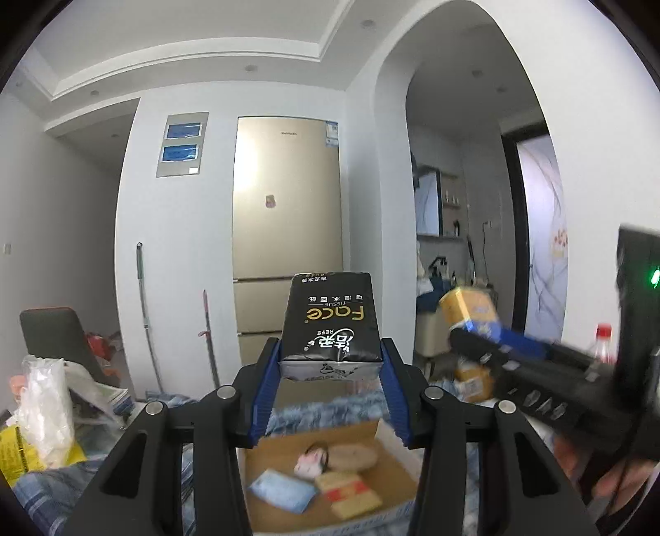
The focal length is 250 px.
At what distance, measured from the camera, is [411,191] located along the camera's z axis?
4.626 feet

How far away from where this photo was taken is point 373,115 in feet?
4.37

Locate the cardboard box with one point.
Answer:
(396, 443)

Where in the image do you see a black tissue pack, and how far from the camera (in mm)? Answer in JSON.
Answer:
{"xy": [330, 326], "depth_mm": 116}

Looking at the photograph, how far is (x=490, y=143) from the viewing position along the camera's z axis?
1706 mm

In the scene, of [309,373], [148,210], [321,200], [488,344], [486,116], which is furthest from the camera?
[486,116]

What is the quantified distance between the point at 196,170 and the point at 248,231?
2.626ft

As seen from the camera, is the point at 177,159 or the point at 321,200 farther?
the point at 177,159

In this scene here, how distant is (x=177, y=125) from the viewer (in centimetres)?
132.3

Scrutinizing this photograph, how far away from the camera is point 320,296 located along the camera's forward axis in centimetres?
13.2

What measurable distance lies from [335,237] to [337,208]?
0.470 ft

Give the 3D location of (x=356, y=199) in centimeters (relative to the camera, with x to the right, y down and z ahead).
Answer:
(17.6, -53.3, 165.0)

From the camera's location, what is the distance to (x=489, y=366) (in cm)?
12.1

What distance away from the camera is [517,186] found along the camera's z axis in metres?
1.56

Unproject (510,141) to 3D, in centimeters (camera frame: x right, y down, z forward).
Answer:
(153.2, -116.3, 150.3)

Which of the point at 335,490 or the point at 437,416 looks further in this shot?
the point at 335,490

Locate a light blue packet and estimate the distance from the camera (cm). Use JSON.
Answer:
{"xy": [283, 491], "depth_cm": 22.9}

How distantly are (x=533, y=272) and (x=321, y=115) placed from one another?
2.04 meters

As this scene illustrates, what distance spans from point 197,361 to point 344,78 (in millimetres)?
2348

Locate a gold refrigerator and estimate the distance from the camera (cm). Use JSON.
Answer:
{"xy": [287, 198], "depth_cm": 112.3}

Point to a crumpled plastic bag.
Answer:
(45, 408)

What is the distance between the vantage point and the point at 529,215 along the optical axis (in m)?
1.50
